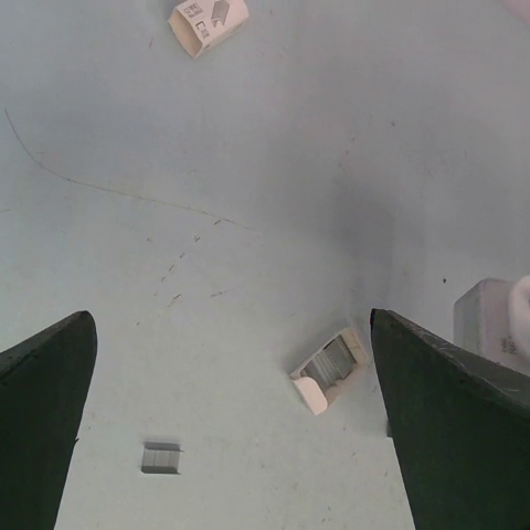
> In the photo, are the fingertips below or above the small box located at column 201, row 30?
The fingertips appear below the small box located at column 201, row 30 in the photo.
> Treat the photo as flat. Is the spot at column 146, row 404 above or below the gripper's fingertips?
The spot at column 146, row 404 appears below the gripper's fingertips in the photo.
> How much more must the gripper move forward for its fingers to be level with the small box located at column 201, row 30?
Along the tool axis, the small box located at column 201, row 30 sits beyond the tool tip by 24.0cm.
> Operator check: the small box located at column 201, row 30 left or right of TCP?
To bring the tool in line with the small box located at column 201, row 30, nudge it left.
